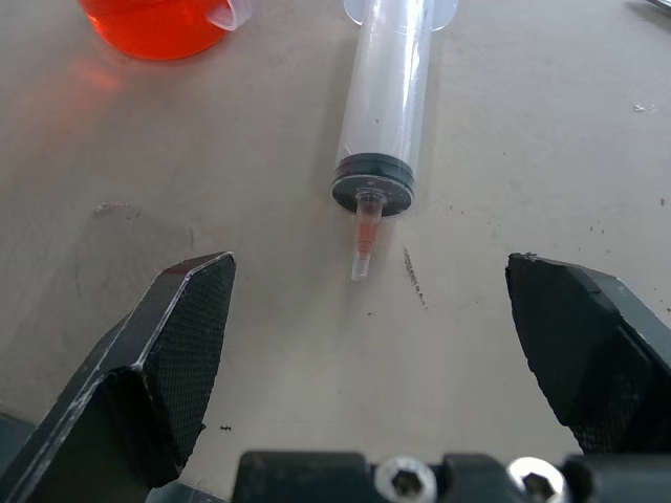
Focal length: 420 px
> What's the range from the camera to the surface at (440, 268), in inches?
6.6 inches
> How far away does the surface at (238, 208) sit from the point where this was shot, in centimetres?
18.1 centimetres
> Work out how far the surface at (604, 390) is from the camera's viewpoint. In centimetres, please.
6.7 centimetres
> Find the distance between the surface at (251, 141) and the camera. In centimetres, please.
19.5 centimetres
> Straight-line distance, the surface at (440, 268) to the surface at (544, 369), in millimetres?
85 millimetres
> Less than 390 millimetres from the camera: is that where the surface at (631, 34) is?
yes
